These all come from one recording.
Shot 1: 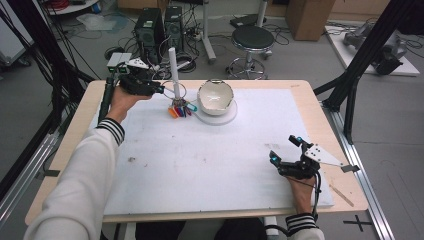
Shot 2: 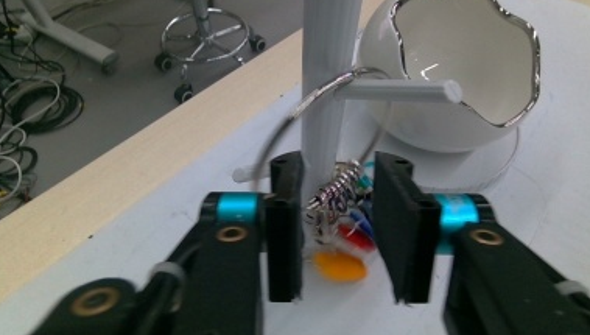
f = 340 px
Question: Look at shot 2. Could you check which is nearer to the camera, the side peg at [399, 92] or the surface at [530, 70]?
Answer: Closer: the side peg at [399, 92]

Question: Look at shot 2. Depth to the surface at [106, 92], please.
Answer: Maybe 48.3in.

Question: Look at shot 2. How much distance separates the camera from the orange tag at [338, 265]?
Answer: About 8.8in.

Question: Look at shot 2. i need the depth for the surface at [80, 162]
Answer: It's 41.6in away.

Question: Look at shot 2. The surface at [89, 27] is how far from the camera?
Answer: That's 57.0in.

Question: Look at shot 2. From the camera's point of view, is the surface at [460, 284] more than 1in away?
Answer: yes

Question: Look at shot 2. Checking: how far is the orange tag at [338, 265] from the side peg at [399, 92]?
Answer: Roughly 5.6in in a straight line.

